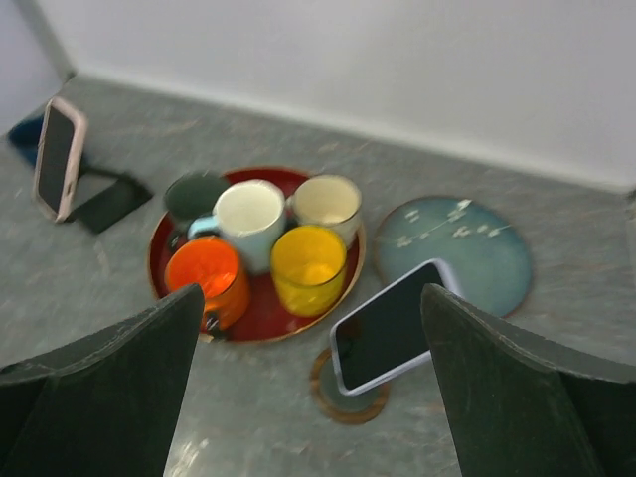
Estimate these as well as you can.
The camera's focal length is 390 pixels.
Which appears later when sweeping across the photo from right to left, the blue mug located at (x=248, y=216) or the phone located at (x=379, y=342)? The blue mug
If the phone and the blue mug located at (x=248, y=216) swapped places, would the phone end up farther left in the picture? Yes
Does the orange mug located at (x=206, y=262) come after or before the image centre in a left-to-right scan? Before
